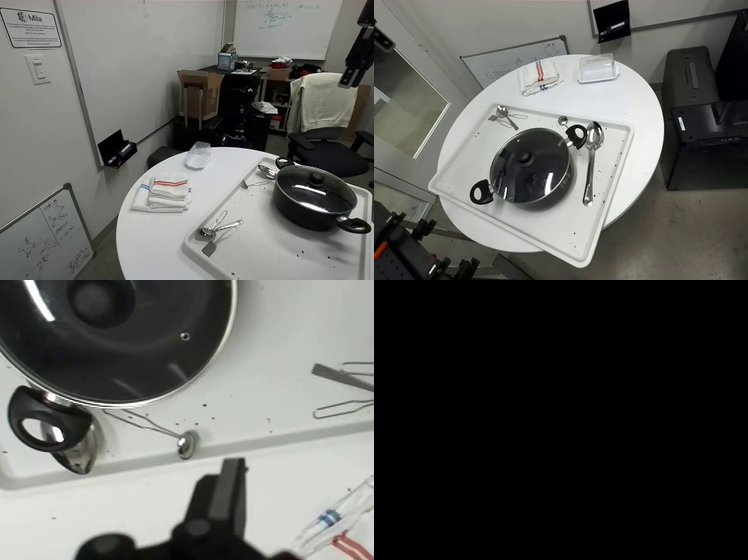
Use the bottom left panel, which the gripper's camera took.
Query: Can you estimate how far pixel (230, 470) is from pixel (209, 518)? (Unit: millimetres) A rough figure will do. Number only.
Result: 29
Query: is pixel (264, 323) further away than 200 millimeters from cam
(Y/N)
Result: Y
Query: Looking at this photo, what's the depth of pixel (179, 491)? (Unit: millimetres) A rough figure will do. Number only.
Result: 687
